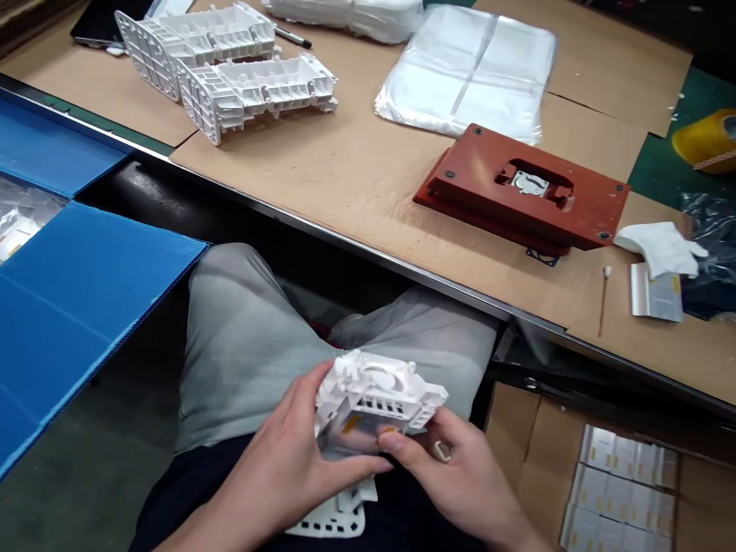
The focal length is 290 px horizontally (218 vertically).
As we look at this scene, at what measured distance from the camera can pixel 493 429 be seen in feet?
1.85

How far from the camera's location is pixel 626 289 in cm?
42.0

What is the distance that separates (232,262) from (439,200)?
1.132 ft

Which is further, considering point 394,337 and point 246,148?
point 394,337

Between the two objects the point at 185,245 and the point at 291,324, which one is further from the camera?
the point at 291,324

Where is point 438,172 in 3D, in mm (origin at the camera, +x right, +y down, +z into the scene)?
(74, -149, 319)

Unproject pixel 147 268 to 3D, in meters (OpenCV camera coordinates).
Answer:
(-0.204, -0.009, 0.243)

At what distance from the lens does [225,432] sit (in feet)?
1.09

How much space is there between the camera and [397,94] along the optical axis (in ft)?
1.25

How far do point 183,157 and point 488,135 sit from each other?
0.36 metres

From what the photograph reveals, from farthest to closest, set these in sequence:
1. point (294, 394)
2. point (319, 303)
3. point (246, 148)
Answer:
1. point (319, 303)
2. point (246, 148)
3. point (294, 394)

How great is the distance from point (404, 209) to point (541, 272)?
0.648 ft

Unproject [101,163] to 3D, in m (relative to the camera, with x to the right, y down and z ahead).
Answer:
(-0.344, -0.193, 0.320)

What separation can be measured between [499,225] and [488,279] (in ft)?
0.28

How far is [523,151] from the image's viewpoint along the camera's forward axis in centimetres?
34.8

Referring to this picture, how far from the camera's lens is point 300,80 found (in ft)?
1.09

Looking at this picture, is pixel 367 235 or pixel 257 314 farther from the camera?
pixel 257 314

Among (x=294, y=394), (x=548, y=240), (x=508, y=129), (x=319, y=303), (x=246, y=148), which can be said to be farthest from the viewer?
(x=319, y=303)

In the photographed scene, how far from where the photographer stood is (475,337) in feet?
1.53

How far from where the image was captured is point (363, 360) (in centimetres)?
25.3

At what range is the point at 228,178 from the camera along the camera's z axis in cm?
32.0

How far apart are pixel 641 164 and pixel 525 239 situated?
28.7 centimetres

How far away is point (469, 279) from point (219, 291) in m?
0.35
